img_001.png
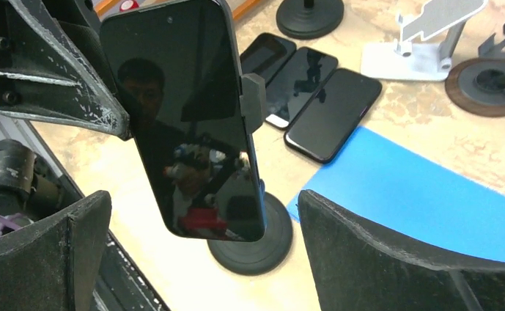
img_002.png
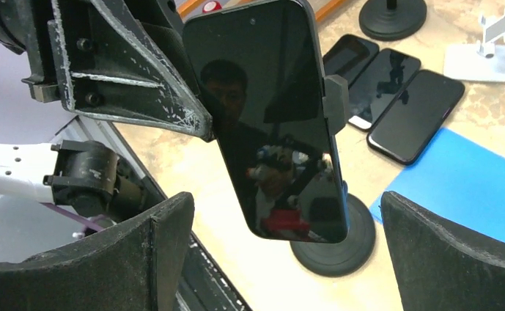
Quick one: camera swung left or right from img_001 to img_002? left
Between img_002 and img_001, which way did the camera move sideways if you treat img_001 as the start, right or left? left
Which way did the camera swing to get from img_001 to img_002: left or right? left
